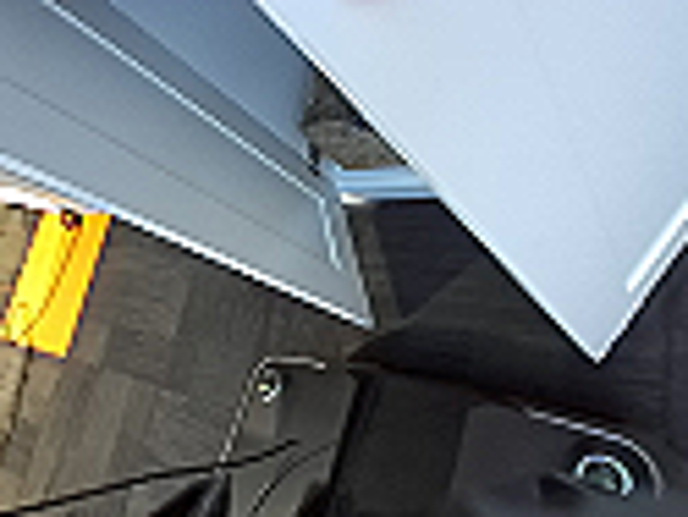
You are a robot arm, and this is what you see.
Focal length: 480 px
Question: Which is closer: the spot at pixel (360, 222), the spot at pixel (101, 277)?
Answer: the spot at pixel (360, 222)

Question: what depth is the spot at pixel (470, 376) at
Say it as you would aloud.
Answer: one hundred one centimetres

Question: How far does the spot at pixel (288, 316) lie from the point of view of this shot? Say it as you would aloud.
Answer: one hundred twenty-eight centimetres

